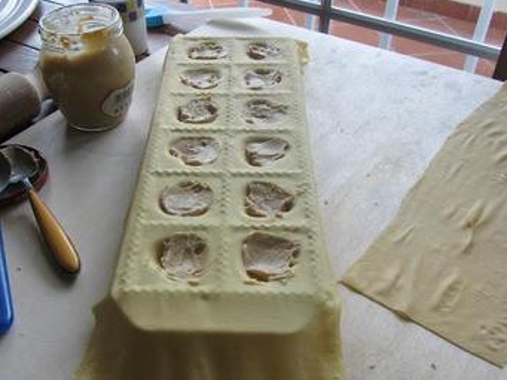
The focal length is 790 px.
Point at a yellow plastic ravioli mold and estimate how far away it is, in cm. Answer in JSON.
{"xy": [225, 196], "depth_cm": 51.9}
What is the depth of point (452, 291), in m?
0.50
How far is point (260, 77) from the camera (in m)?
0.63
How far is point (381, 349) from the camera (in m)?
0.47
